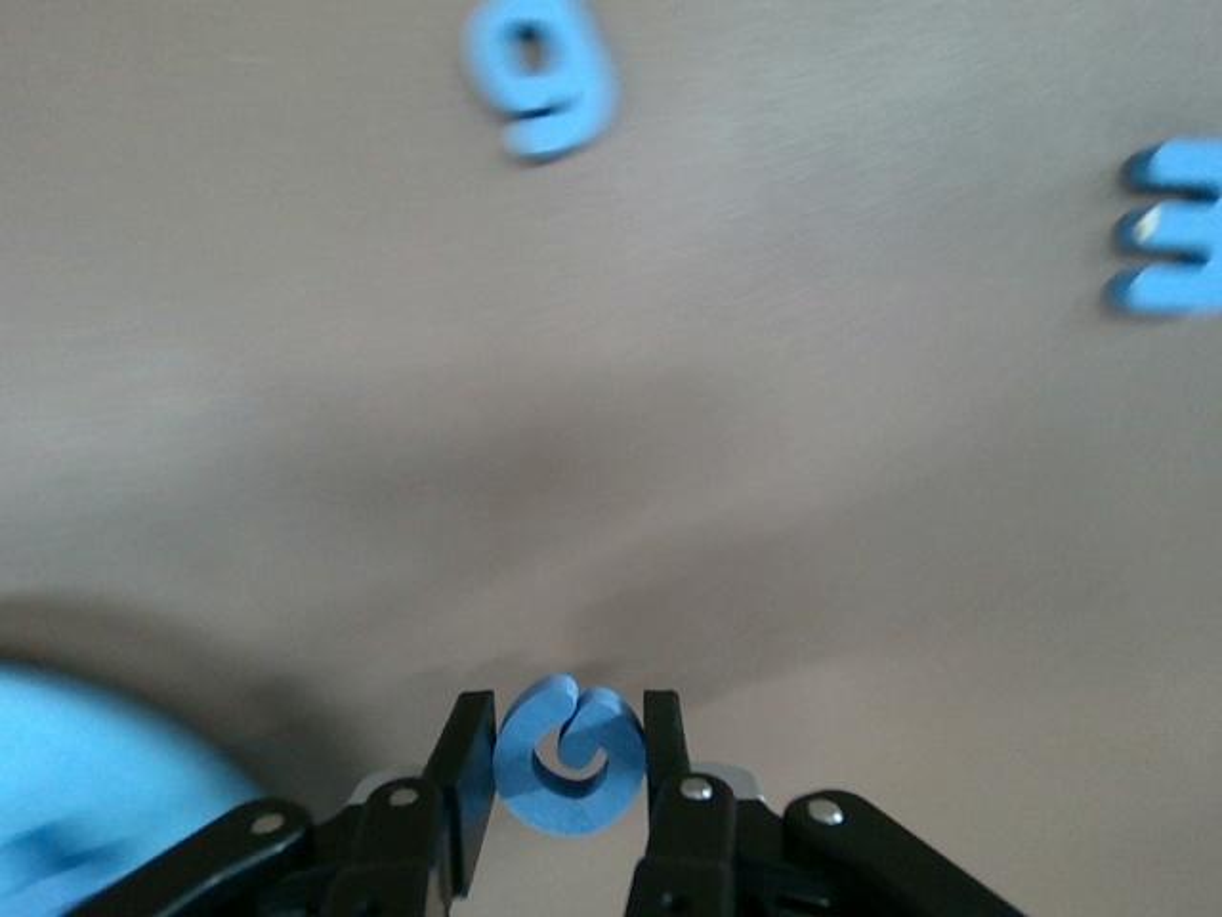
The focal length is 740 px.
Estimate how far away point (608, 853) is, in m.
0.203
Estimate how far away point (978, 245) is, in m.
0.174
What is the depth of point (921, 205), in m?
0.172
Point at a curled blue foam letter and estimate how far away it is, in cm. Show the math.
Location: (569, 807)
Opposite edges: (546, 829), (593, 688)
Size in pixels = sqrt((593 - 546)^2 + (829 - 688)^2) = 149 px
True size ≈ 3.0 cm
Distance = focal length * true size / size in pixels = 740 * 3.0 / 149 = 14.9 cm
